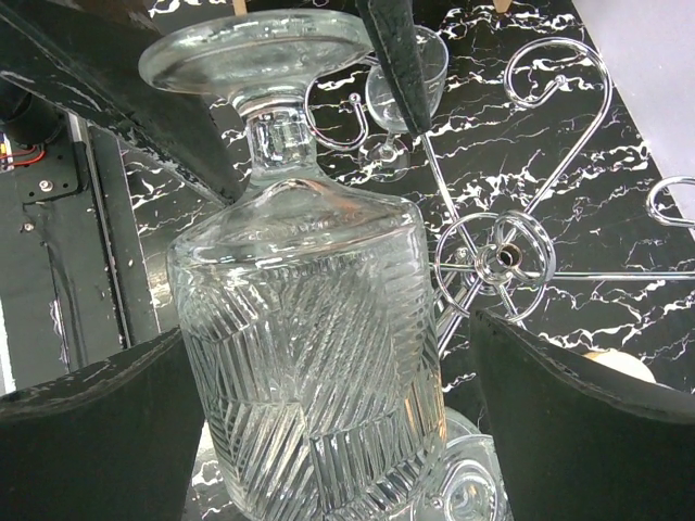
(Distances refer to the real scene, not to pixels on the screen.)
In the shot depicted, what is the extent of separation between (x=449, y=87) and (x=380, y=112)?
233 millimetres

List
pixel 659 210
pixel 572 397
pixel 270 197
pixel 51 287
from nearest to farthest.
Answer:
pixel 572 397, pixel 270 197, pixel 51 287, pixel 659 210

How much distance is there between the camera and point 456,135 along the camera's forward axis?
0.588 m

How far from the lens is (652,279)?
22.00 inches

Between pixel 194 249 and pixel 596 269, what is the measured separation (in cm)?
58.4

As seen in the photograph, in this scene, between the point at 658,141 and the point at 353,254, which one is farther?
the point at 658,141

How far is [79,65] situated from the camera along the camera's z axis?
0.280 ft

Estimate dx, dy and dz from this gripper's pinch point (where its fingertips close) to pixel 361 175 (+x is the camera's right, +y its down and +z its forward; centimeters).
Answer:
(1.4, -13.8, 41.4)

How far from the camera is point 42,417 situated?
6.2cm

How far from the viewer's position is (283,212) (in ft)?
0.319

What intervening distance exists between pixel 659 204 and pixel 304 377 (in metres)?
0.673

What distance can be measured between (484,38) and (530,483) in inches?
26.70

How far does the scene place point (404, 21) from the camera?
87 mm

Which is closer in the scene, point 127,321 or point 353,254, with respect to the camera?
point 353,254

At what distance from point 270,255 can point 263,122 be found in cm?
3.7

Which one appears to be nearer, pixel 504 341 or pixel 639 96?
pixel 504 341

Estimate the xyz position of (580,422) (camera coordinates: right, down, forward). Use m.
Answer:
(0.043, 0.029, 0.079)

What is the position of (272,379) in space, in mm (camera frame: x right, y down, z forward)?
(-17, 24, 89)

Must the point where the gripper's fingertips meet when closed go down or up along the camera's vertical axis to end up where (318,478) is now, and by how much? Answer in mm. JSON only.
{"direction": "down", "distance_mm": 26}

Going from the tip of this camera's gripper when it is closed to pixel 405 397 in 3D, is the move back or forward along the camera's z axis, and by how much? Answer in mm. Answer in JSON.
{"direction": "back", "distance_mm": 52}

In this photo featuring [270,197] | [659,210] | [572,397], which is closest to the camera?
[572,397]

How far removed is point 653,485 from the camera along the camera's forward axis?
6.2cm

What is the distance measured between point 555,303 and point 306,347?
52.8 centimetres

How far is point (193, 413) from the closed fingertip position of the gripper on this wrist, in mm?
57

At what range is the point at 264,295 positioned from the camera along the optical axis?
0.087 metres

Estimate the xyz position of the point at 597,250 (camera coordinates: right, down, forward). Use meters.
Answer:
(0.328, -0.020, 0.563)

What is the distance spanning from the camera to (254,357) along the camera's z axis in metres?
0.089
